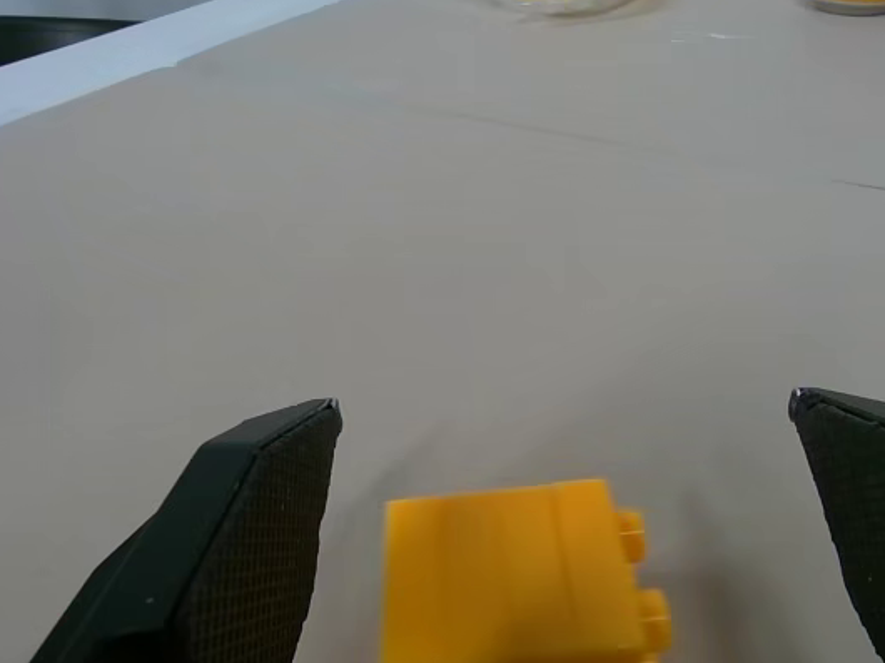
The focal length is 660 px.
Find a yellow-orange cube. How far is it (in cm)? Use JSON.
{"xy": [518, 612], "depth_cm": 10.1}
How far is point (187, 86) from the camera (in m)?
0.403
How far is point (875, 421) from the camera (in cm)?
8.1
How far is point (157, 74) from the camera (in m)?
0.423
